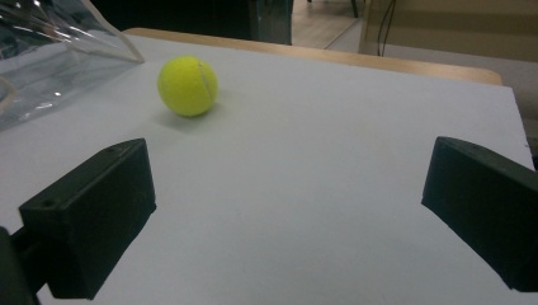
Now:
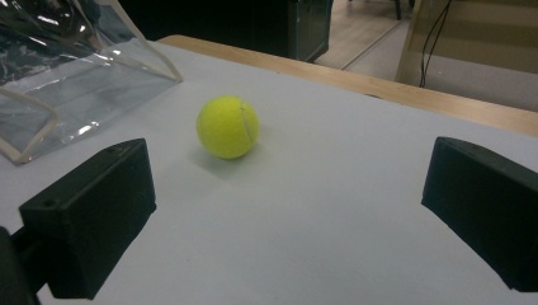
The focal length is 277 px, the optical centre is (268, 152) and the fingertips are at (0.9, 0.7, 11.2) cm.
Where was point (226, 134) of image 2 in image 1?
[185, 87]
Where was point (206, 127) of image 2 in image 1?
[166, 83]
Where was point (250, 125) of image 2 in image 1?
[209, 80]
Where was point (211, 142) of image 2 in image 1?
[172, 98]
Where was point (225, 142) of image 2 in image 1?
[185, 96]
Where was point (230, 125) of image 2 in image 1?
[189, 79]
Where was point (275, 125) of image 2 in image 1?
[236, 88]
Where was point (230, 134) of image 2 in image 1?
[190, 88]
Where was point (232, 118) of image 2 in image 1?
[191, 73]
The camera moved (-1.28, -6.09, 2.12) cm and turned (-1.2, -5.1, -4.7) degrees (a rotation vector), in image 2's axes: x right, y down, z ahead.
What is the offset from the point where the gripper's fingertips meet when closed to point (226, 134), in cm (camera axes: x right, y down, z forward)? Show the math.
In image 1: (185, 87)
Lens distortion: small
With the camera's turn undone = (185, 87) rotated by (1.2, 5.1, 4.7) degrees = (217, 77)
Disparity in y = 77 - 134 = -57 px
Pixels from centre = 77 - 152 = -75 px
Depth = (focal length * move down - pixels from centre * move ahead) / disparity = (277 * (-6.09) - (-75) * 2.12) / (-57) = (-1686.93 - (-159)) / (-57) = -1527.93 / (-57) = 26.8 cm
Right of the camera = (x - centre x) * depth / focal length = (226 - 268) * 26.8 / 277 = -4.1 cm
Down from the camera = (y - centre y) * depth / focal length = (134 - 152) * 26.8 / 277 = -1.7 cm
From the fingertips = (right, down, depth) - fingertips = (-4.1, -1.7, 26.8) - (0.9, 0.7, 11.2) = (-5.0, -2.4, 15.6) cm
Is that point where the fingertips would close? no
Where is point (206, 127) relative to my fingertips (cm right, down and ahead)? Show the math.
In image 1: (166, 83)
Lens distortion: small
With the camera's turn undone = (166, 83) rotated by (1.2, 5.1, 4.7) degrees = (199, 72)
Disparity in y = 72 - 127 = -55 px
Pixels from centre = 72 - 152 = -80 px
Depth = (focal length * move down - pixels from centre * move ahead) / disparity = (277 * (-6.09) - (-80) * 2.12) / (-55) = (-1686.93 - (-169.6)) / (-55) = -1517.33 / (-55) = 27.6 cm
Right of the camera = (x - centre x) * depth / focal length = (206 - 268) * 27.6 / 277 = -6.2 cm
Down from the camera = (y - centre y) * depth / focal length = (127 - 152) * 27.6 / 277 = -2.5 cm
From the fingertips = (right, down, depth) - fingertips = (-6.2, -2.5, 27.6) - (0.9, 0.7, 11.2) = (-7.1, -3.2, 16.4) cm
Is that point where the fingertips would close? no
